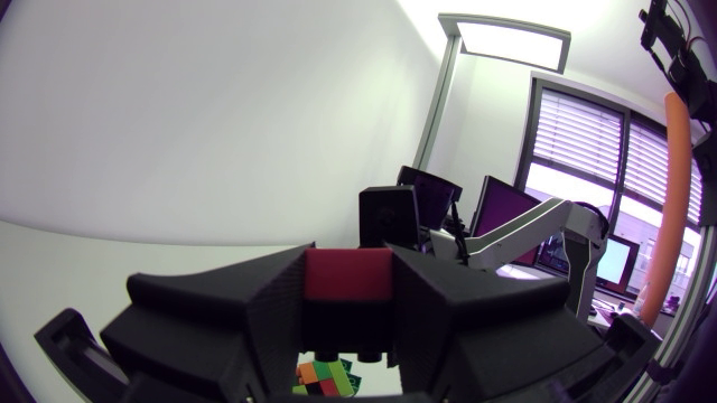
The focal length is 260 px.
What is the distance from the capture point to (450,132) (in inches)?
77.63

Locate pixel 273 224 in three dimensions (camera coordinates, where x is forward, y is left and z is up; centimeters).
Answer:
(85.5, 25.4, -14.6)

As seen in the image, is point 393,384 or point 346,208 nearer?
point 393,384

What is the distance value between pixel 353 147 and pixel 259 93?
486mm

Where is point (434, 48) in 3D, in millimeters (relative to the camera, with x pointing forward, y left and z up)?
(1367, -545, 836)

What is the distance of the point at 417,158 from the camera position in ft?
3.539

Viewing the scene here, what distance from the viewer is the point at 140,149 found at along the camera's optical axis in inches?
18.22

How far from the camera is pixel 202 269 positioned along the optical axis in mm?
526

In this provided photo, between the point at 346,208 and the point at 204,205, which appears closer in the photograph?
the point at 204,205

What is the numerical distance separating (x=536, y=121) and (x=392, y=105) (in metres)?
1.635

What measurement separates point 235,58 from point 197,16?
0.566 ft

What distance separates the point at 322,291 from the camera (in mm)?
91

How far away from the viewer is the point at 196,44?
0.491 m

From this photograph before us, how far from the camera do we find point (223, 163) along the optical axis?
66.0cm

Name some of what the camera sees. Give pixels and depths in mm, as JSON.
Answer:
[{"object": "red brick", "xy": [348, 274], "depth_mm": 94}]

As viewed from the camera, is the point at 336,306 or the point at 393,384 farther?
the point at 393,384

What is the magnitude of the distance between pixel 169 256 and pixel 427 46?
1.574 meters

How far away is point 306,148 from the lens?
0.876 meters
